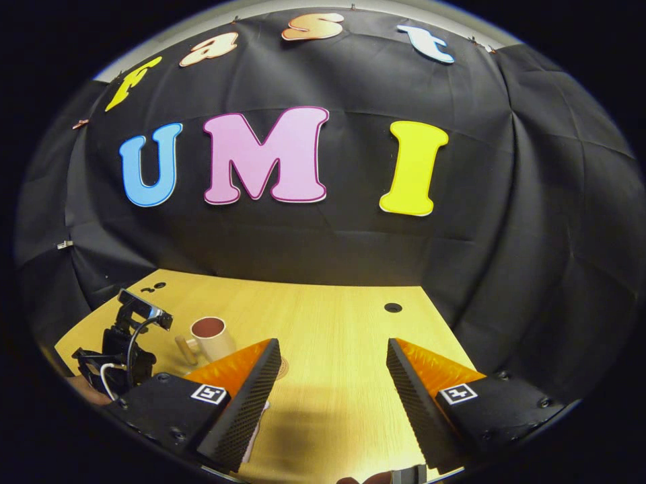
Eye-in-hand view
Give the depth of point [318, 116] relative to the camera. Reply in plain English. In camera coordinates, point [318, 116] has a depth of 49.9 centimetres.
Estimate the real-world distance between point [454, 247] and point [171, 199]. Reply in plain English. The direct distance between point [454, 247] and point [171, 199] works out to 97.7 centimetres.
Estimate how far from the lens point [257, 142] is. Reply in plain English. The distance from the camera to point [257, 142] comes out to 52.8 centimetres.
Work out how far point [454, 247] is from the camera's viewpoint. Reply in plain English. The depth at point [454, 247] is 63.3 centimetres.
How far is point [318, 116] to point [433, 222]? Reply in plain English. Going straight from point [318, 116] to point [433, 222] covers 48.8 centimetres.
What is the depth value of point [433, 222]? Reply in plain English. Point [433, 222] has a depth from the camera of 60.5 centimetres.
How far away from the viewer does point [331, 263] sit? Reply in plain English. Relative to the camera, point [331, 263] sits at a depth of 68.2 centimetres.
